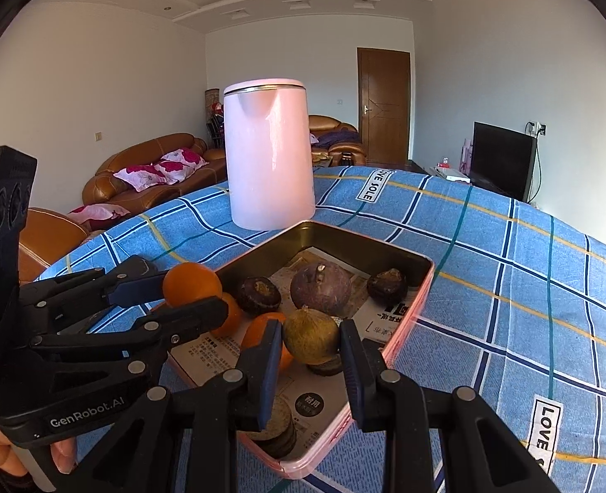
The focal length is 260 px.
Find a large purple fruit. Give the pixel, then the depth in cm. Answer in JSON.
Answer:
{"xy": [321, 287], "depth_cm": 19.1}

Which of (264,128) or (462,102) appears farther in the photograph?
(462,102)

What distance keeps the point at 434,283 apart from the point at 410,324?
3.70 inches

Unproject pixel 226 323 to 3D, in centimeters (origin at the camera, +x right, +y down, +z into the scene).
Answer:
(-5.9, 5.8, 18.4)

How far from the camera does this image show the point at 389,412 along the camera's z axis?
0.060m

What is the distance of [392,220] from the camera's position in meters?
0.360

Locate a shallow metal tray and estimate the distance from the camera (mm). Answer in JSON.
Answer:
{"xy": [428, 274], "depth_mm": 185}

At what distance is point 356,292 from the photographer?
0.242 m

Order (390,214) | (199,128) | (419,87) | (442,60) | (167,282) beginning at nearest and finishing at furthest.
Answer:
(167,282) < (390,214) < (442,60) < (419,87) < (199,128)

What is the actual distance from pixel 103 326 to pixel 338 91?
4.342 meters

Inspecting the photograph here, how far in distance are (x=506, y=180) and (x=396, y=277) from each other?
167.7cm

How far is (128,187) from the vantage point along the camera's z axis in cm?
189.0

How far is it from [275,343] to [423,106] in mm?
4174

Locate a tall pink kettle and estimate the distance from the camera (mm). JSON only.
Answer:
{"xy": [269, 154], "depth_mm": 325}

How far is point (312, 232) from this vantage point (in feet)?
0.951

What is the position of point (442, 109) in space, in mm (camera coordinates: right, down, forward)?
(1708, -1740, 2499)

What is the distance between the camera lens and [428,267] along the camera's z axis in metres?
0.203

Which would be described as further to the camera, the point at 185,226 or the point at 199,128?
the point at 199,128

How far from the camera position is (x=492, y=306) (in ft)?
0.668

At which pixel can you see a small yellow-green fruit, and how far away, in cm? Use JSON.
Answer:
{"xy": [312, 335], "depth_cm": 10.5}

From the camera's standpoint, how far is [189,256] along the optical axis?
31.4 centimetres
